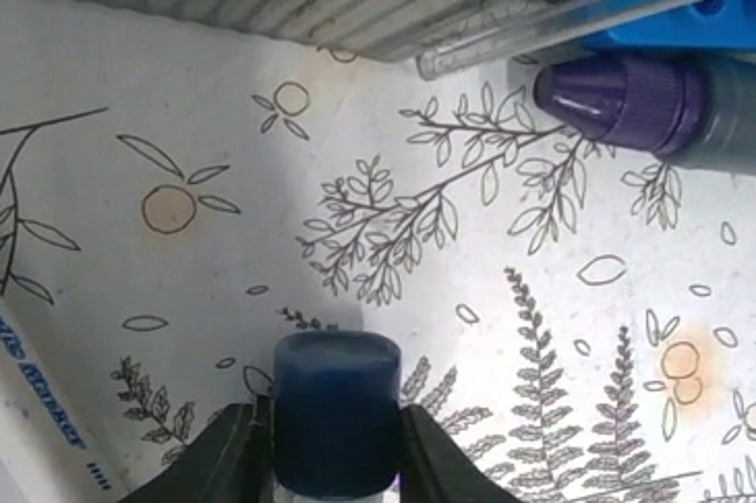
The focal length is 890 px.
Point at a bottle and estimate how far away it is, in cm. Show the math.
Location: (719, 114)
Edge pixels: (683, 167), (699, 54)
Size in pixels = √((699 − 683)² + (167 − 54)²) = 114 px
Actual size ≈ 2.0 cm
Distance = focal length × actual size ÷ size in pixels = 890 × 2.0 ÷ 114 = 15.6 cm
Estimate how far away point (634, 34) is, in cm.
14.7
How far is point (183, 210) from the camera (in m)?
0.15
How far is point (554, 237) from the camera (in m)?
0.17
